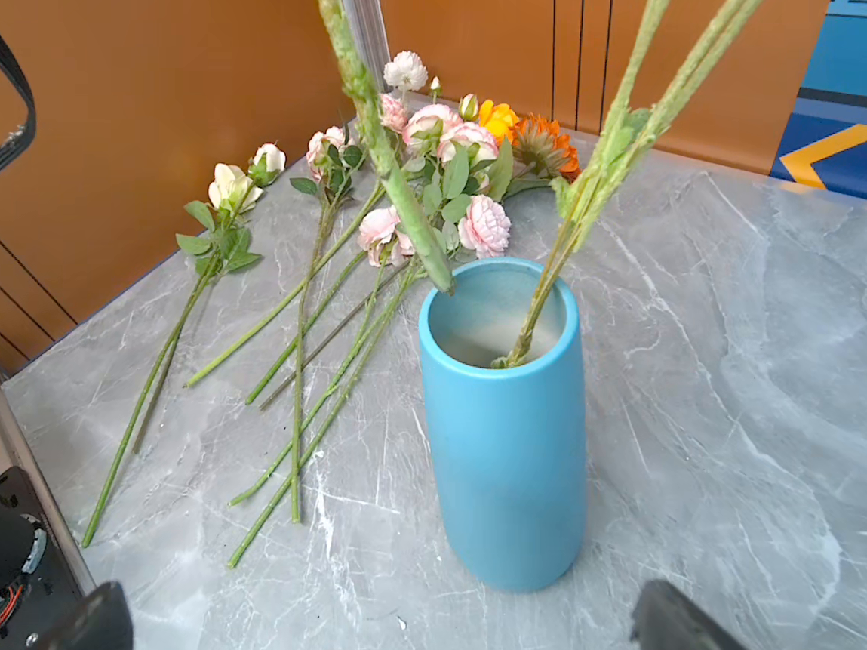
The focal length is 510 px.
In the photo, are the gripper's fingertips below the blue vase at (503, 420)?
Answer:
yes
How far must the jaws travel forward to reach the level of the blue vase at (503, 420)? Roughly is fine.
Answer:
0.12 meters
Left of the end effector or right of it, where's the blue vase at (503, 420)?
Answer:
right
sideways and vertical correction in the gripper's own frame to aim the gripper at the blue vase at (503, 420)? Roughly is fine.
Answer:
right by 0.05 meters, down by 0.05 meters
